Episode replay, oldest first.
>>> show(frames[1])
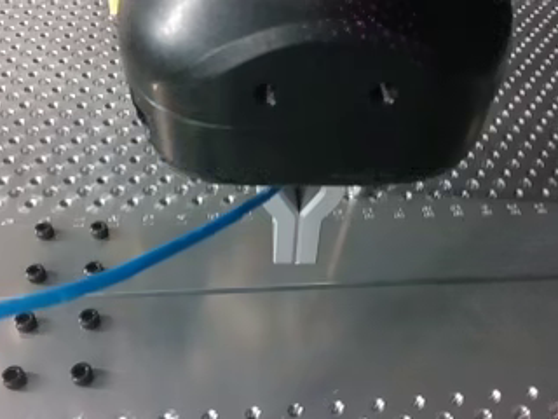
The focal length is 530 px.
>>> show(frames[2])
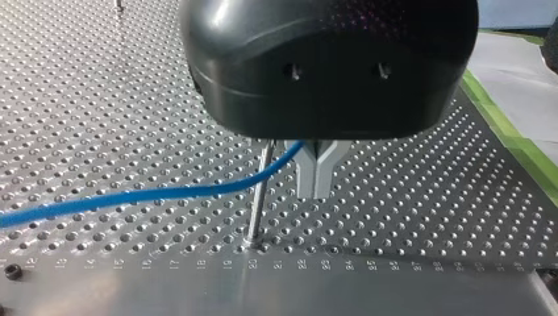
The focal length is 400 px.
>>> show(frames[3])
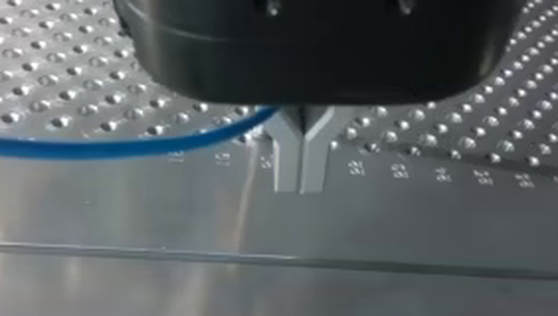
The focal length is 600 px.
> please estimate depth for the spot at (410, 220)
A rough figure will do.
approx. 25 cm
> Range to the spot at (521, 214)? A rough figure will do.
approx. 26 cm
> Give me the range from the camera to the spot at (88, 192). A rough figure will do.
approx. 23 cm
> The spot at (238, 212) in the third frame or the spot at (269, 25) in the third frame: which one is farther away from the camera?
the spot at (238, 212) in the third frame
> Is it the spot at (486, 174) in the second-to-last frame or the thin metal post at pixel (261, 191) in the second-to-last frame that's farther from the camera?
the spot at (486, 174) in the second-to-last frame
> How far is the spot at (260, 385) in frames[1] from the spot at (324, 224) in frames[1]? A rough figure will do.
approx. 12 cm
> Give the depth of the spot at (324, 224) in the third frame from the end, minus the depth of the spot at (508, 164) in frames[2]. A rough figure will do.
-15 cm
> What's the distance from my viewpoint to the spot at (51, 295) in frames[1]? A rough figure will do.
approx. 27 cm
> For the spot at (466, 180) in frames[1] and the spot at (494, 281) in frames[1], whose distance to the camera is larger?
the spot at (466, 180) in frames[1]
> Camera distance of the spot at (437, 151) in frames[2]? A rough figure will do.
approx. 48 cm
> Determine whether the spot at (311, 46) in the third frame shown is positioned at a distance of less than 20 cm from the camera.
yep
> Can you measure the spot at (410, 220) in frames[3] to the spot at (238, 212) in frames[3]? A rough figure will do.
approx. 7 cm
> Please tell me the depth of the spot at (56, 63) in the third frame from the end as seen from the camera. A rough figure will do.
approx. 42 cm
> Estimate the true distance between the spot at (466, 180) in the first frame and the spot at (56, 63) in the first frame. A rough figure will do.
approx. 33 cm
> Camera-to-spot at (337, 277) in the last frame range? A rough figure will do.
approx. 22 cm
